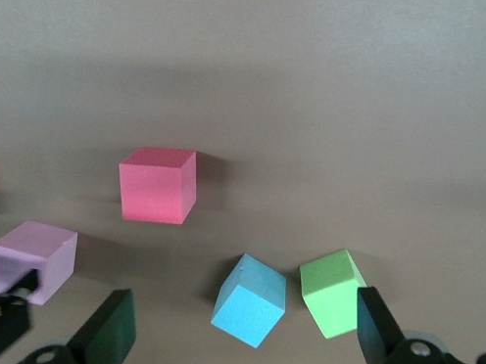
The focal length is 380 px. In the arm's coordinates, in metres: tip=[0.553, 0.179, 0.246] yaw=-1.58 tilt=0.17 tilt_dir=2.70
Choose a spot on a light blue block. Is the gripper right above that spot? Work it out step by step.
Light blue block: at (253, 295)
Spot straight below the gripper: (276, 147)
Error right in the image ≈ -0.022 m
Error up in the image ≈ -0.141 m
Image right, in the arm's axes = (cos(yaw), sin(yaw)) = (cos(-1.58), sin(-1.58)) = (-0.009, -1.000)
Image up, in the arm's axes = (-sin(yaw), cos(yaw)) = (1.000, -0.009)
Move = error right × image right + error up × image up = -0.022 × (-0.009, -1.000) + (-0.141) × (1.000, -0.009) = (-0.141, 0.023) m
Target = tip + move = (0.553, 0.179) + (-0.141, 0.023) = (0.412, 0.202) m
Length of the move = √((-0.141)² + 0.023²) = 0.143 m
Lined up (within 0.02 m)? 0.143 ≥ 0.02, so no
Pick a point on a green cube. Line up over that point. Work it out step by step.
Green cube: at (331, 278)
Spot straight below the gripper: (276, 147)
Error right in the image ≈ 0.059 m
Error up in the image ≈ -0.129 m
Image right, in the arm's axes = (cos(yaw), sin(yaw)) = (cos(-1.58), sin(-1.58)) = (-0.009, -1.000)
Image up, in the arm's axes = (-sin(yaw), cos(yaw)) = (1.000, -0.009)
Move = error right × image right + error up × image up = 0.059 × (-0.009, -1.000) + (-0.129) × (1.000, -0.009) = (-0.130, -0.058) m
Target = tip + move = (0.553, 0.179) + (-0.130, -0.058) = (0.423, 0.121) m
Length of the move = √((-0.130)² + (-0.058)²) = 0.142 m
Already lined up (within 0.02 m)? 0.142 ≥ 0.02, so no
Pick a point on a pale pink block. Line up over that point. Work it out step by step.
Pale pink block: at (41, 247)
Spot straight below the gripper: (276, 147)
Error right in the image ≈ -0.250 m
Error up in the image ≈ -0.099 m
Image right, in the arm's axes = (cos(yaw), sin(yaw)) = (cos(-1.58), sin(-1.58)) = (-0.009, -1.000)
Image up, in the arm's axes = (-sin(yaw), cos(yaw)) = (1.000, -0.009)
Move = error right × image right + error up × image up = -0.250 × (-0.009, -1.000) + (-0.099) × (1.000, -0.009) = (-0.097, 0.251) m
Target = tip + move = (0.553, 0.179) + (-0.097, 0.251) = (0.456, 0.430) m
Length of the move = √((-0.097)² + 0.251²) = 0.269 m
Already lined up (within 0.02 m)? 0.269 ≥ 0.02, so no
